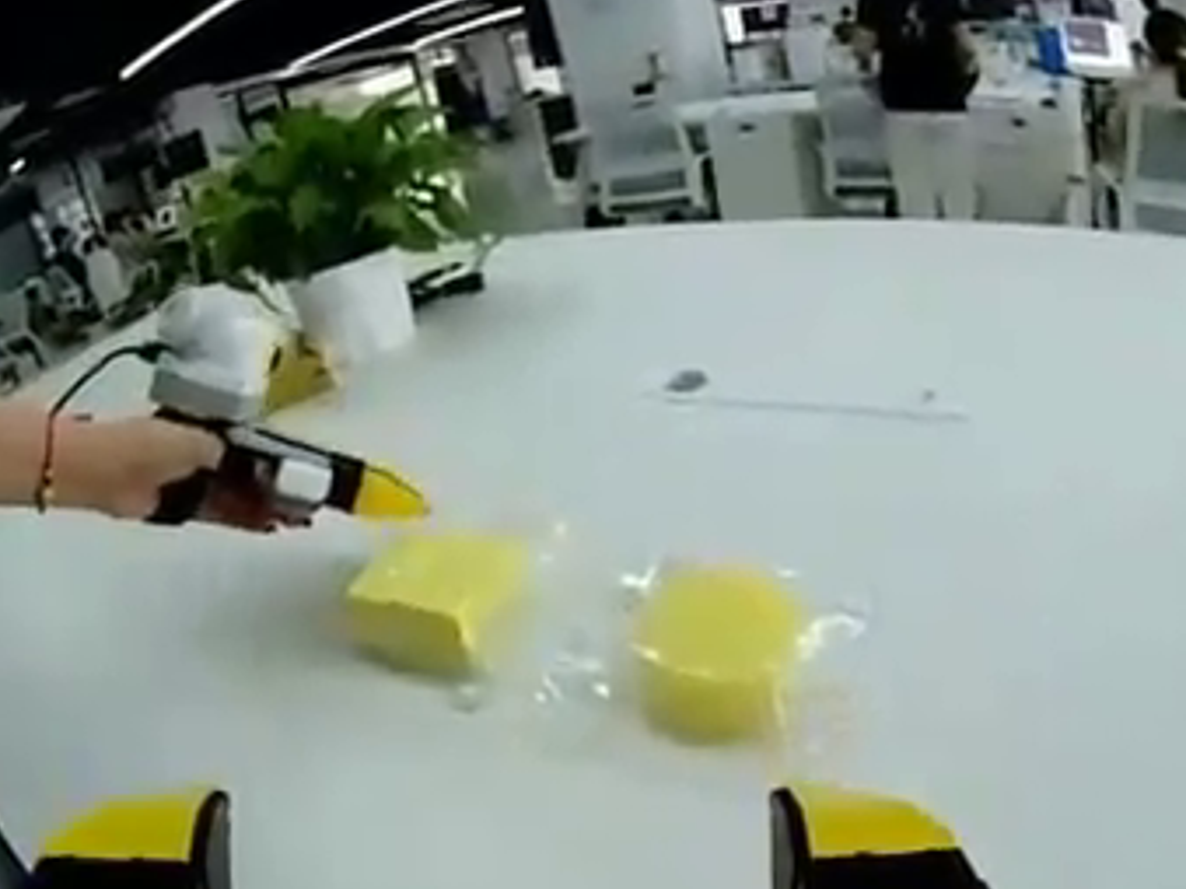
1. In which direction, leftward or rightward from the camera, would a sideways sweep of the rounded yellow silicone block seen at [722, 628] bring it into contact with the square yellow block seen at [435, 600]?
[A] leftward
[B] rightward
[A] leftward
2. If a cursor moved straight across the picture from left to right, would it pass the rounded yellow silicone block seen at [722, 628] before the potted plant seen at [320, 215]?
[A] yes
[B] no
[B] no
3. Suppose the potted plant seen at [320, 215] gets nudged to the left in the picture; would it end up more centred?
[A] no
[B] yes
[A] no
4. Scanning this photo from bottom to top, which do you reach first, the potted plant seen at [320, 215] or the square yellow block seen at [435, 600]?
[A] the potted plant
[B] the square yellow block
[B] the square yellow block
5. Suppose both were swapped for identical balls at the same spots. Which ball would appear larger, the potted plant seen at [320, 215] or the square yellow block seen at [435, 600]?
[A] the potted plant
[B] the square yellow block
[B] the square yellow block
